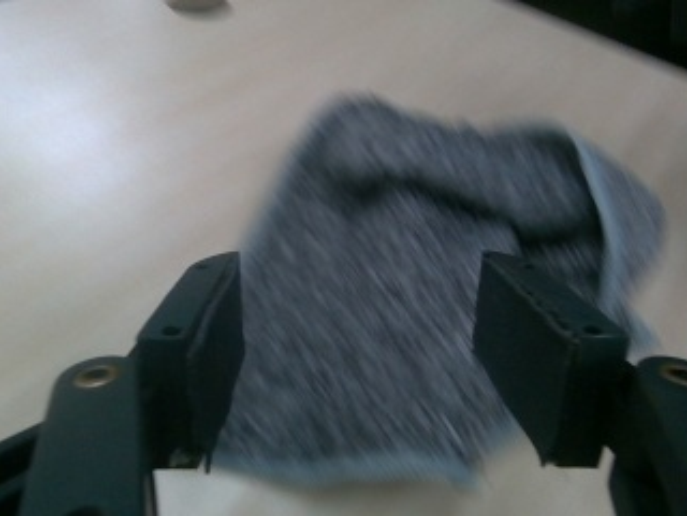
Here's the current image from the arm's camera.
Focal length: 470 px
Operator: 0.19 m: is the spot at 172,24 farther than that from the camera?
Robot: Yes.
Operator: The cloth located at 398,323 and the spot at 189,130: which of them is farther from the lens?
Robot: spot at 189,130
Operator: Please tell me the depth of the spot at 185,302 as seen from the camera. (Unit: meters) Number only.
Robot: 0.079
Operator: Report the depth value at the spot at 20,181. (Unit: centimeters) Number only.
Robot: 22.3
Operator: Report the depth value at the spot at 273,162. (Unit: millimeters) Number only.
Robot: 266
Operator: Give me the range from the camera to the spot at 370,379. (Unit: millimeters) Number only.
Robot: 180
